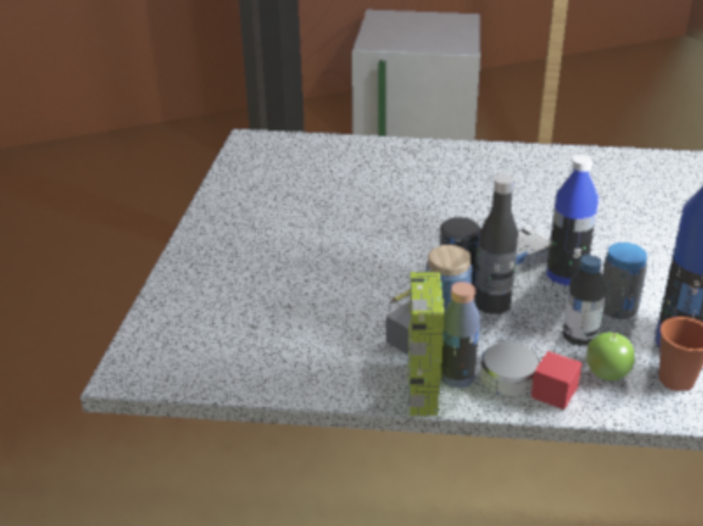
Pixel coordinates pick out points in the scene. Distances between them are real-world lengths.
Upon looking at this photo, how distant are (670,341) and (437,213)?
21.41 inches

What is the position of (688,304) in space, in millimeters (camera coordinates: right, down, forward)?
(485, 60, 1196)

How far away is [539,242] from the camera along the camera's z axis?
4.811 ft

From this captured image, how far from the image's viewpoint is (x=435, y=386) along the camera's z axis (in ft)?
3.725

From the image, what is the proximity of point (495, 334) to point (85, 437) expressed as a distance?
155.2 centimetres

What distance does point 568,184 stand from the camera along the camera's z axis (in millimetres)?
1328

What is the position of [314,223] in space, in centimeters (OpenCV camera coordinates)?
(-6.8, -7.4, 158.7)

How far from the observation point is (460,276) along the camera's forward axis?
123.9 cm

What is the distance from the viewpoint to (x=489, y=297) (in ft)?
4.368

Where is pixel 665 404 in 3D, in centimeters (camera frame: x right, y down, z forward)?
(44.0, 19.8, 117.3)

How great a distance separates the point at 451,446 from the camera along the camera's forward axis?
2396 mm

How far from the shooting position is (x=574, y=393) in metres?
1.191

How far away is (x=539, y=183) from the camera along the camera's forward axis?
1705 millimetres

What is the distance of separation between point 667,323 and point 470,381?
0.292m

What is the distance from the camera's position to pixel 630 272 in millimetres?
1277

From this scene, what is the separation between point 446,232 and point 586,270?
23.0 centimetres
